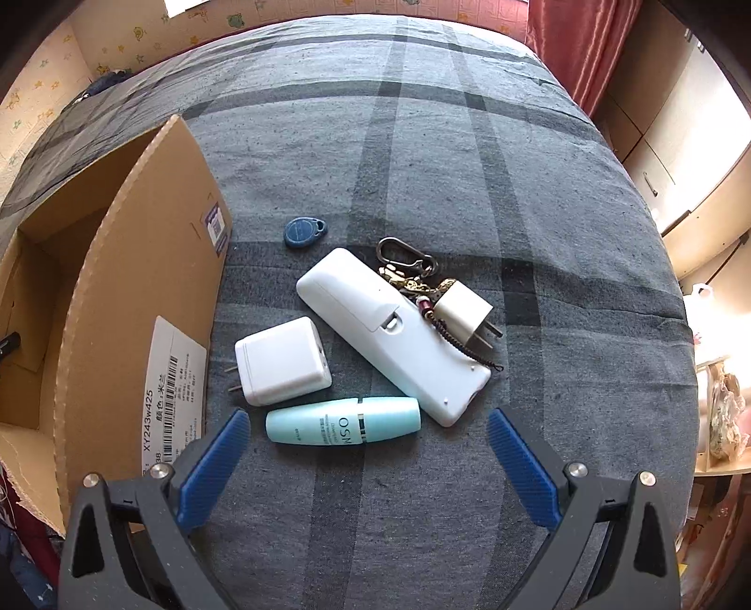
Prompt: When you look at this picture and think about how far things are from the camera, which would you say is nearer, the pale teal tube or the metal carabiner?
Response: the pale teal tube

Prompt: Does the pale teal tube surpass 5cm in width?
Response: no

